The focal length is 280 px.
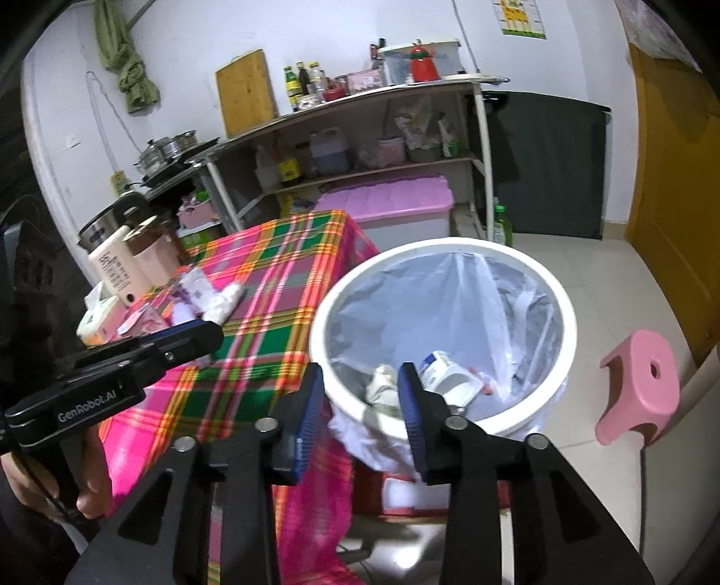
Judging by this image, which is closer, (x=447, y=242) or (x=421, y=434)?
(x=421, y=434)

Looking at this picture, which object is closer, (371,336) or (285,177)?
(371,336)

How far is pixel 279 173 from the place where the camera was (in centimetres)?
117.3

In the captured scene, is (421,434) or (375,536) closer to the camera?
(421,434)

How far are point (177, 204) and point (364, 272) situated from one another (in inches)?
51.37

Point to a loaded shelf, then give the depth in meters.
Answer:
(360, 134), 1.114 meters

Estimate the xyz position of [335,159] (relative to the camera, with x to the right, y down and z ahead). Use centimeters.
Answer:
(-9.7, -62.5, 109.2)

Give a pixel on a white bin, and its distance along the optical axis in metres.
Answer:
(450, 245), 0.313 metres

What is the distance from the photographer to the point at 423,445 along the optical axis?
7.4 cm

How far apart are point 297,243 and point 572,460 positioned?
0.779 meters

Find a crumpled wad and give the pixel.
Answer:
(383, 383)

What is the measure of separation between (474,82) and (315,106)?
0.493m

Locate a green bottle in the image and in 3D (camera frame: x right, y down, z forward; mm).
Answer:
[502,224], at (543, -294, 912)

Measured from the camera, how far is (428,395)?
0.095m

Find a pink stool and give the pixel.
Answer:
(638,383)

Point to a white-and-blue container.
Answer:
[445,373]

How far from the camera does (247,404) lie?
0.218 m

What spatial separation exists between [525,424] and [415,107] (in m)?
1.038

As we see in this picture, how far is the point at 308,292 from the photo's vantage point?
0.317m

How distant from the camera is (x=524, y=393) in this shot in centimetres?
25.2

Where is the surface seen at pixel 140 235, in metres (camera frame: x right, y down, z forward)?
(-0.414, -0.128, 0.396)

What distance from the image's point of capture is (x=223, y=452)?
68 mm

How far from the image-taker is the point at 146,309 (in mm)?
310
